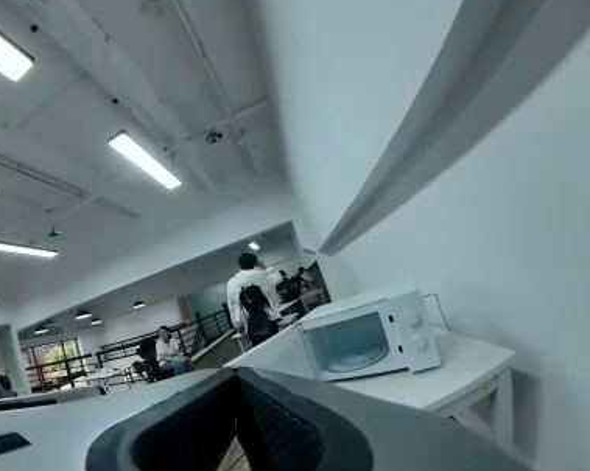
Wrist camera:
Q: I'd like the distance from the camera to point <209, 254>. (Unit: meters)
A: 3.879 m
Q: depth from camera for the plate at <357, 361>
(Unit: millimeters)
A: 825 mm
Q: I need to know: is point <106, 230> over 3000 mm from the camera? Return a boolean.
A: True
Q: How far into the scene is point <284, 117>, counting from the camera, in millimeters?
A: 2139 mm
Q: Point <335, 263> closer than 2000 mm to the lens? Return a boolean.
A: False
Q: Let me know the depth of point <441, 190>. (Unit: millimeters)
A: 835 mm
